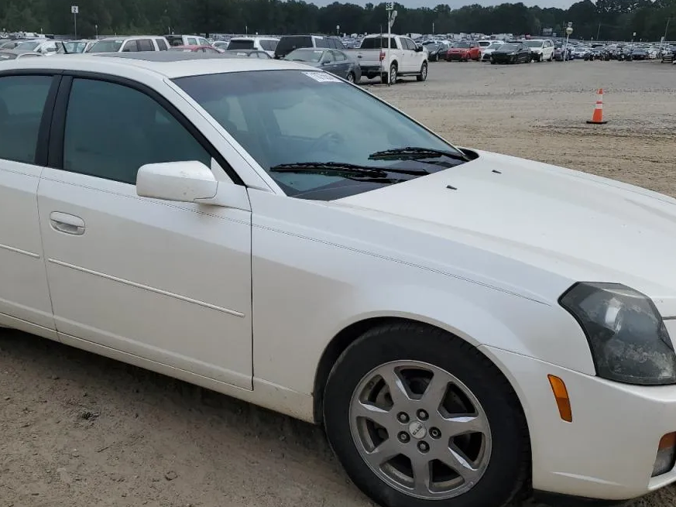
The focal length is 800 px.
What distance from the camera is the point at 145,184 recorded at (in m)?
3.09

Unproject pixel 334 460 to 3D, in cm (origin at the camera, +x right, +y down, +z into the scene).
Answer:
(-2, 90, 340)

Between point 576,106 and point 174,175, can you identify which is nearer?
point 174,175

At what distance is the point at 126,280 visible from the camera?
3409 millimetres

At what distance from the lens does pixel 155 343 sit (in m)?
3.43

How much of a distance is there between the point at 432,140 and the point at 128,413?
82.9 inches

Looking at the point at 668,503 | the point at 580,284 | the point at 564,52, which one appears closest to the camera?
the point at 580,284

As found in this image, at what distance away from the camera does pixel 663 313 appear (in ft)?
8.61

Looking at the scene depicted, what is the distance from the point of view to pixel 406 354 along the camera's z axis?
2.77 m

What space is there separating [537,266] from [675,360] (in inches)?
20.5

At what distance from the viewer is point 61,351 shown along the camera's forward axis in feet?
14.8

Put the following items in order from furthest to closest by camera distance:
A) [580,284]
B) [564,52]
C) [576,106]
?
[564,52], [576,106], [580,284]

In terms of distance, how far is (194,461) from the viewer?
3351 millimetres

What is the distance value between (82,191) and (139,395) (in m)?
1.09

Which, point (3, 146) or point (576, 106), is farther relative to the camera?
point (576, 106)

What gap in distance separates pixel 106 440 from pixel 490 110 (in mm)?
16343

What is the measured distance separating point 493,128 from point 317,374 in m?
12.6

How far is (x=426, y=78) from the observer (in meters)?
33.5

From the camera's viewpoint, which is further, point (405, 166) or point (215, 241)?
point (405, 166)

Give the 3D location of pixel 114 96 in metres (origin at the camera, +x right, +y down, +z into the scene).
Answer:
(-1.02, -0.72, 3.63)

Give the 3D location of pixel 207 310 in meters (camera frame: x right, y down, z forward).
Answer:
(-0.53, 0.23, 3.21)

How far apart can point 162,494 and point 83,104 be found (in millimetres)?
1838

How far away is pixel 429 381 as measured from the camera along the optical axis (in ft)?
9.14
